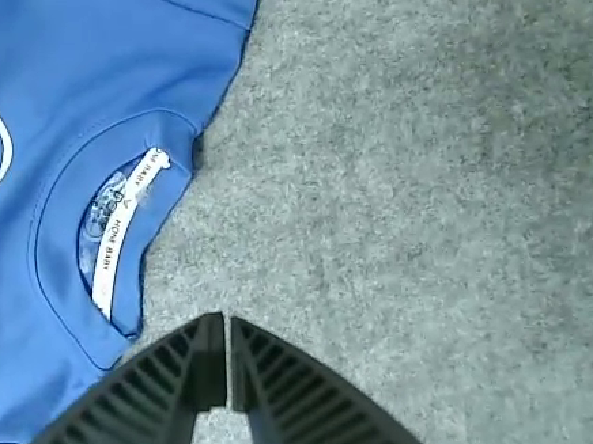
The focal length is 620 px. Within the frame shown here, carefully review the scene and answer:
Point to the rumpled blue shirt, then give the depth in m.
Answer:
(30, 143), 0.260 m

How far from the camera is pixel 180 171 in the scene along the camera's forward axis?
0.854ft

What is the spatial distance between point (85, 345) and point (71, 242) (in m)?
0.045

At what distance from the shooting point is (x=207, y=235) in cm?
26.7

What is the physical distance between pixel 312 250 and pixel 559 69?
12.1 cm

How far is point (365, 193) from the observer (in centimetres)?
26.2

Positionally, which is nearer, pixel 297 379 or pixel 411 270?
pixel 297 379

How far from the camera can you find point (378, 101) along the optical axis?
25.7cm

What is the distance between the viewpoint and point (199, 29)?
25.6cm

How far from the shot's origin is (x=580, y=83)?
25.2cm

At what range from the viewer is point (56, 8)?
0.256m

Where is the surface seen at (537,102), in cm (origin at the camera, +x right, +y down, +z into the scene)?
(9.5, -4.7, 25.4)

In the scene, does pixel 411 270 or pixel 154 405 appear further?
pixel 411 270

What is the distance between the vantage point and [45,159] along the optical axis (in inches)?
10.20

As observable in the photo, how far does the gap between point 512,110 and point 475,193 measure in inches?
1.40

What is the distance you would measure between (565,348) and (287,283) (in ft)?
0.383

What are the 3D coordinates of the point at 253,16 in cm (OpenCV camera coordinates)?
(-1.8, -8.6, 25.8)

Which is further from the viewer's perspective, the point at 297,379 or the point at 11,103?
the point at 11,103
